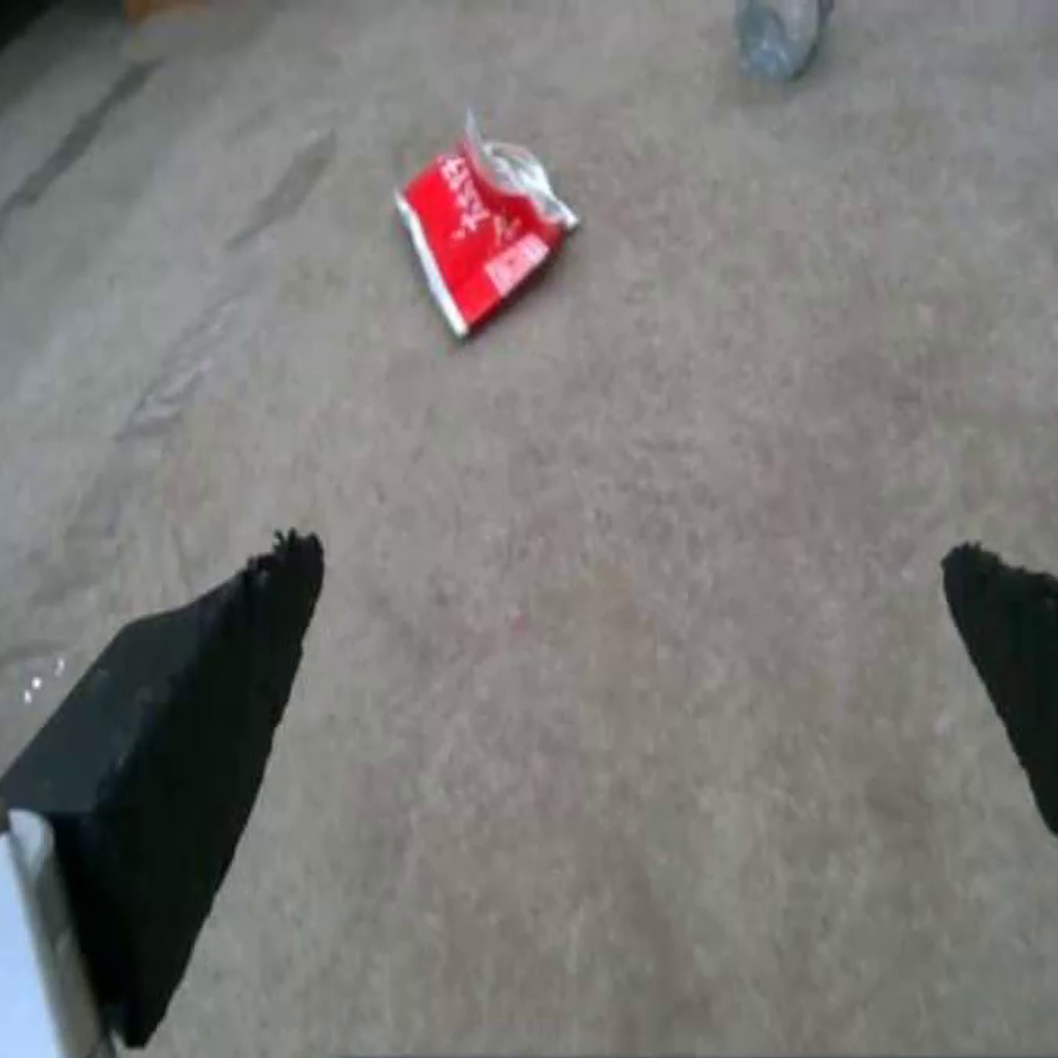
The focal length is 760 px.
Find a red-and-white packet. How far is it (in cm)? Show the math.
Position in the image: (485, 213)
Edges: (423, 270), (535, 158)
Apparent span = √((535 - 423)² + (270 - 158)²) = 158 px
Physical span ≈ 11.6 cm
Distance = focal length × physical span / apparent span = 760 × 11.6 / 158 = 55.8 cm
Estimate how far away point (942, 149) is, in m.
0.488
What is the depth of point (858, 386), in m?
0.392
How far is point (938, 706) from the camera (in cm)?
29.4
